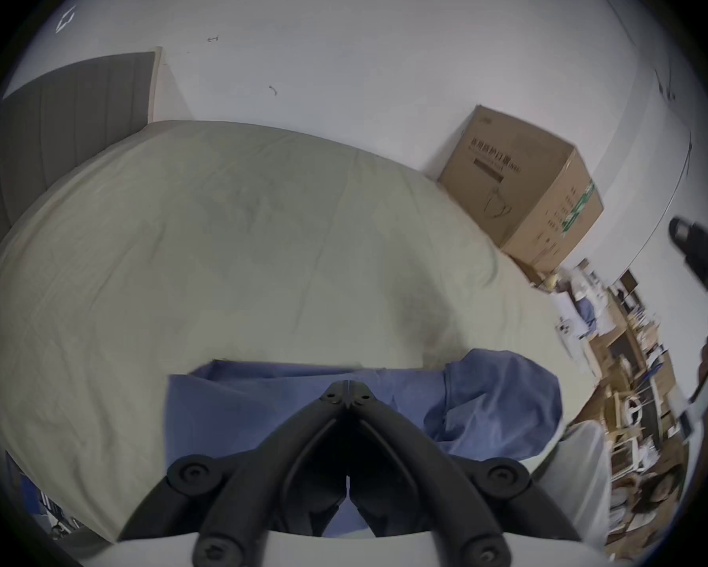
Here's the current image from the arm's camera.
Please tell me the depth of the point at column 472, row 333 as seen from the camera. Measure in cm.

Approx. 33.0 cm.

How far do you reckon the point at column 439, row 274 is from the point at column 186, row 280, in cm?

Approx. 40.2 cm.

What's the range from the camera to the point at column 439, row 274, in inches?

Approx. 16.0 in.

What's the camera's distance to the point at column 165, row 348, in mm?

Approx. 153 mm.

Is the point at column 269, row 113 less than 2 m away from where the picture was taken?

Yes.

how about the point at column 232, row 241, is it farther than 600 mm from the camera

No.

